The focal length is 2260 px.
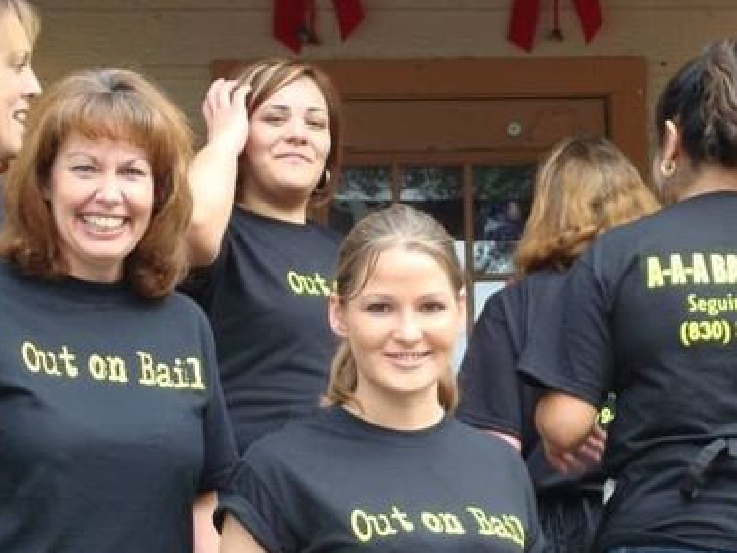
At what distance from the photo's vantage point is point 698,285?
362 cm

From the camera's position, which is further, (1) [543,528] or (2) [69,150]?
(1) [543,528]

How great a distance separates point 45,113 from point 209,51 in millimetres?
3958

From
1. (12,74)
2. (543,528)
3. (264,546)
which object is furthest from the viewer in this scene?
(543,528)

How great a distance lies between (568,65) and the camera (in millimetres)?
7056

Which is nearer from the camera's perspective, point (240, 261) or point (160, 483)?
point (160, 483)

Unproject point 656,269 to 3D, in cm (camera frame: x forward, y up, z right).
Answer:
(364, 1, 47)

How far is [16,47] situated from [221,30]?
3.59 metres

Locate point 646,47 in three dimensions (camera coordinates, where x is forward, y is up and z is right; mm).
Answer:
(7072, 719, 872)

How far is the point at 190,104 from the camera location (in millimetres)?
7065

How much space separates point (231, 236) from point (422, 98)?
3307 mm

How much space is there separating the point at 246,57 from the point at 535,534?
4132mm

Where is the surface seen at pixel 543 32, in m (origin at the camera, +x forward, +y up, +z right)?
(7.08, 0.77, 0.55)

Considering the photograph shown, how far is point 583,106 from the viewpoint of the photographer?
23.3 feet

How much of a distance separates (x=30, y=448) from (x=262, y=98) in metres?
1.13

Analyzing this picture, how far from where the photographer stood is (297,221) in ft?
13.0

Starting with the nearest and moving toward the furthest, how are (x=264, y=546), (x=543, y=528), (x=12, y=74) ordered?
(x=264, y=546) < (x=12, y=74) < (x=543, y=528)

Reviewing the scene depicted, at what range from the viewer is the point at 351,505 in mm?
2939

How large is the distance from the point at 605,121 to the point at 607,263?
3465 mm

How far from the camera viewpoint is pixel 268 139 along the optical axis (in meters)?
3.91

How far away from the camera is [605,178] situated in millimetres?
4317

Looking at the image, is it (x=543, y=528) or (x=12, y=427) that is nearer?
(x=12, y=427)

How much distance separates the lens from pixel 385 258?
9.99ft
